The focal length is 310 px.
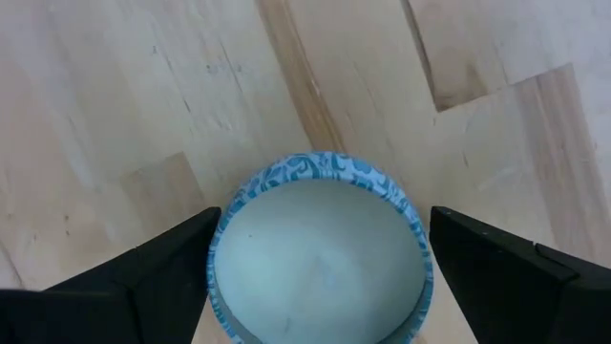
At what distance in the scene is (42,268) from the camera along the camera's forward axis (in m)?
0.123

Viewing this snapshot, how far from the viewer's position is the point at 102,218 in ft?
0.386

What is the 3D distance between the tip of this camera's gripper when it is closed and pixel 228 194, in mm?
39

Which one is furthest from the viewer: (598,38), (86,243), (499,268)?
(86,243)

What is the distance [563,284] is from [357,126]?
0.219 feet

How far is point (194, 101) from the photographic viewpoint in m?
0.107

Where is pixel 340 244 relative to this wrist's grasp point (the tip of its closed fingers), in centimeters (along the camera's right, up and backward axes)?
(-0.1, -0.2, 2.5)

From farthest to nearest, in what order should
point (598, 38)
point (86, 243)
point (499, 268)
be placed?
point (86, 243), point (598, 38), point (499, 268)

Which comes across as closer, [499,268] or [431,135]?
[499,268]

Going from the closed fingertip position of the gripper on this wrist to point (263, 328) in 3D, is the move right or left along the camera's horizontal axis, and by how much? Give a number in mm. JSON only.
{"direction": "left", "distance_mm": 22}

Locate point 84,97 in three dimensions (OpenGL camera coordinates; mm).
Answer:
(-79, 26, -110)

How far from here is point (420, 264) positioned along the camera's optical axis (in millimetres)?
81

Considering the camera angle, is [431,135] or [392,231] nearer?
[392,231]

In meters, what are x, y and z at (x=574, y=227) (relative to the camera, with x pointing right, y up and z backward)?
(0.093, -0.020, -0.105)

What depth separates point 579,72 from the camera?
0.097 meters

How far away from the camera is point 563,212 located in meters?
0.104

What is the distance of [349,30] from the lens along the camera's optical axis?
100 mm

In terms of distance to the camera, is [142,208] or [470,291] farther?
[142,208]

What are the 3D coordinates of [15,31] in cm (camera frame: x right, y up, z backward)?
(-10.2, 4.9, -10.8)

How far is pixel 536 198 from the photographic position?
104 millimetres

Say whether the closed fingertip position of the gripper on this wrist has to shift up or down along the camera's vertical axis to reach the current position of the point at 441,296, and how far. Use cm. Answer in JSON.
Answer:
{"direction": "down", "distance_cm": 2.8}

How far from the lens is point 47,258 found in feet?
0.401

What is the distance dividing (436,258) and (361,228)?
0.038m

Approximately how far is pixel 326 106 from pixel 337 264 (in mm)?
51

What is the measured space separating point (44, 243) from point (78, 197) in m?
0.026

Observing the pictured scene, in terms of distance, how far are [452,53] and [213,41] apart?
0.078 metres

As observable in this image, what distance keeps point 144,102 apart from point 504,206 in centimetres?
13.1
